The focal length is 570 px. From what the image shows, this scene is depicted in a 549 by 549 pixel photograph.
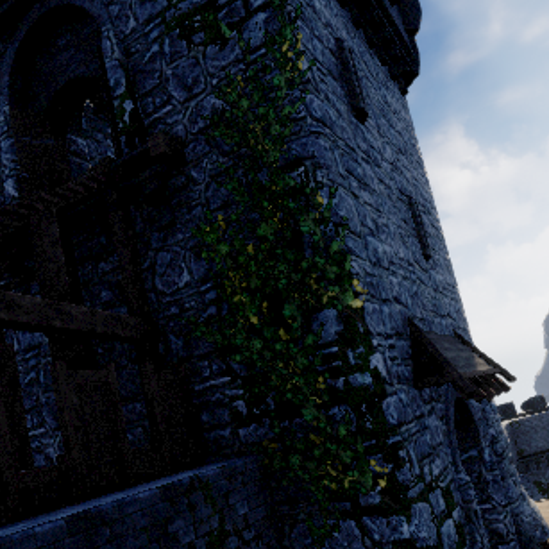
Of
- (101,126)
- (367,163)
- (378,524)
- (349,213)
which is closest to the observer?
(378,524)

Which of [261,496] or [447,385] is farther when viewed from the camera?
[447,385]

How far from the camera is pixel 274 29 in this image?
389 inches

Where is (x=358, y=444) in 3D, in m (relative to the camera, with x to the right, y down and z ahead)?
(1.22, 2.52, 8.20)

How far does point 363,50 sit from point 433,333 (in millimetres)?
7132

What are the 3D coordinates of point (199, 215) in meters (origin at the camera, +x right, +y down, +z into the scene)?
(-1.32, -0.95, 10.07)

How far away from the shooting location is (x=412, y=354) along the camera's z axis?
409 inches

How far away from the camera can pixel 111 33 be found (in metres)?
11.4

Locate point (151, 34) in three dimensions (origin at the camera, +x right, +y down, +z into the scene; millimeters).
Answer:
(-2288, -4259, 11049)

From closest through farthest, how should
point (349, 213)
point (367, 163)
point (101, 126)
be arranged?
point (349, 213) → point (367, 163) → point (101, 126)

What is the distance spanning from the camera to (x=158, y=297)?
10.3m

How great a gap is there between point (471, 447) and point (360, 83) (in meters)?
8.53

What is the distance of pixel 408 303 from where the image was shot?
11320 millimetres

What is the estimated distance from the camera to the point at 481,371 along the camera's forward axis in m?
12.0

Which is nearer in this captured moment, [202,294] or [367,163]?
[202,294]

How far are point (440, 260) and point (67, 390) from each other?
1175 centimetres

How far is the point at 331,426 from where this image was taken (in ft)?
27.4

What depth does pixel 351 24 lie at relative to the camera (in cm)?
1441

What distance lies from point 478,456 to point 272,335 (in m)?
7.37

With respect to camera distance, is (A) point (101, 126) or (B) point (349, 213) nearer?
(B) point (349, 213)

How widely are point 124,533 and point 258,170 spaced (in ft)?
19.7

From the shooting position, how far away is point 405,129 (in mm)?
16937

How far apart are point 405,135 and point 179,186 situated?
334 inches
